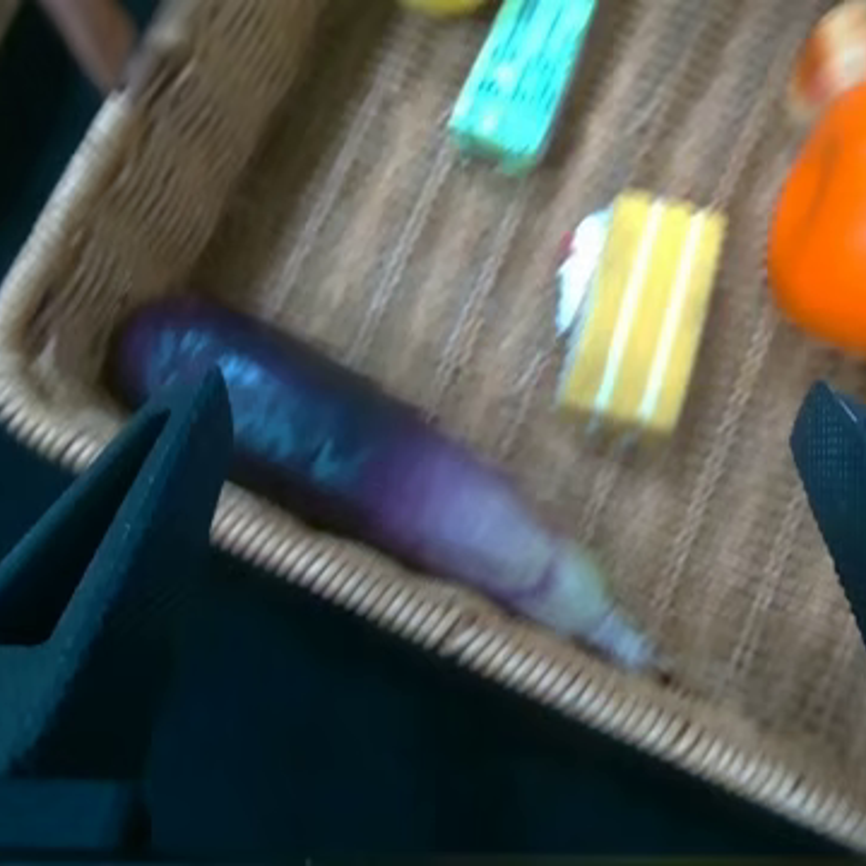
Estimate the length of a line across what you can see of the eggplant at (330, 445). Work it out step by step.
Actual size ≈ 15.3 cm
Opposite edges: (121, 329), (615, 604)
Size in the image = √((615 - 121)² + (604 - 329)²) = 565 px
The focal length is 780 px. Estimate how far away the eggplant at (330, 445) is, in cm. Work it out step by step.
Depth = focal length × actual size / size in the image = 780 × 15.3 / 565 = 21.1 cm
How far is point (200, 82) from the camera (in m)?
0.210
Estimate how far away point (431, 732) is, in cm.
23.7
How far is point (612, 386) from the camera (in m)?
0.213
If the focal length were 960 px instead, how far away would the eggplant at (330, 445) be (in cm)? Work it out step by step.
Depth = focal length × actual size / size in the image = 960 × 15.3 / 565 = 26.0 cm
